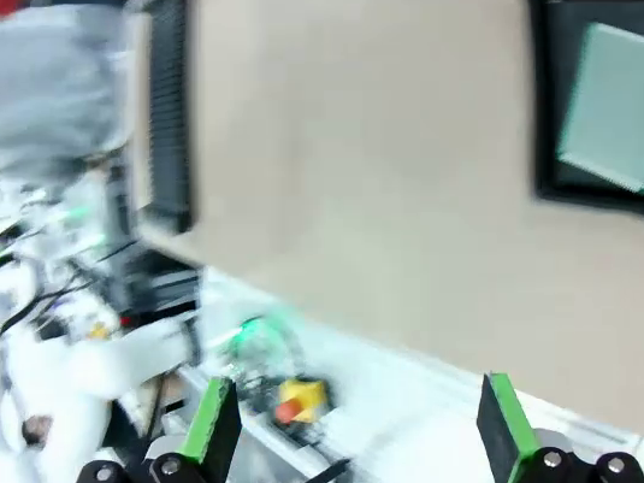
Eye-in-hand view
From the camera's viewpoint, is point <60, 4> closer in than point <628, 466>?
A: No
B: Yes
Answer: A
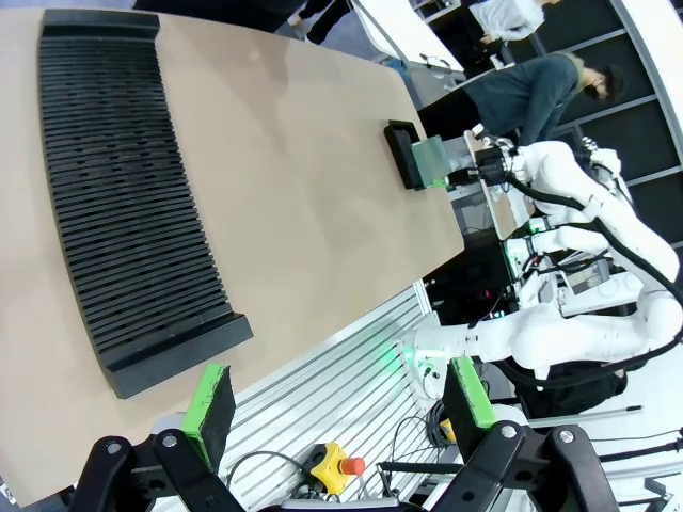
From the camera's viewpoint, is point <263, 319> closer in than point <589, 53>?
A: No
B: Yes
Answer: B
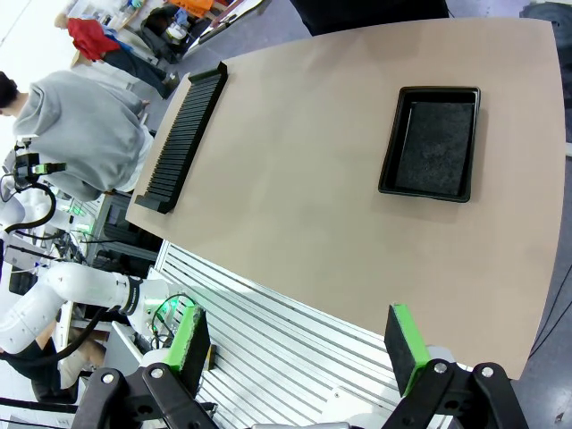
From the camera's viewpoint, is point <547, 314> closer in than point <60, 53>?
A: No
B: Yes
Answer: B
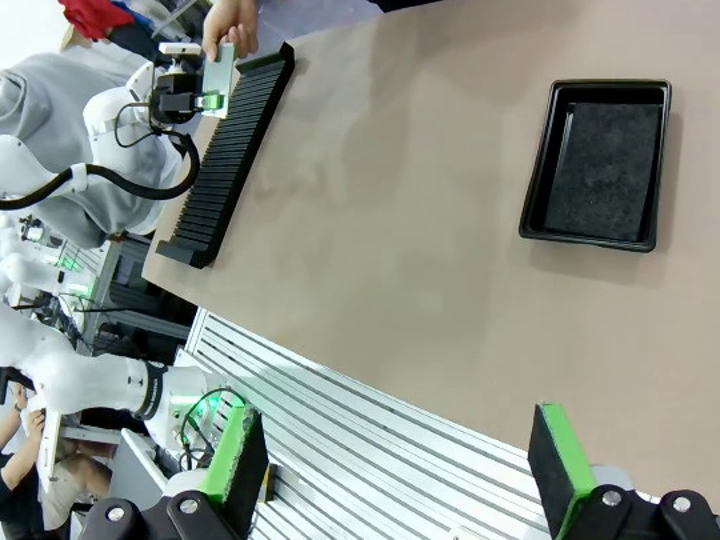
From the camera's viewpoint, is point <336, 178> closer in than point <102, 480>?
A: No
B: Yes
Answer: B
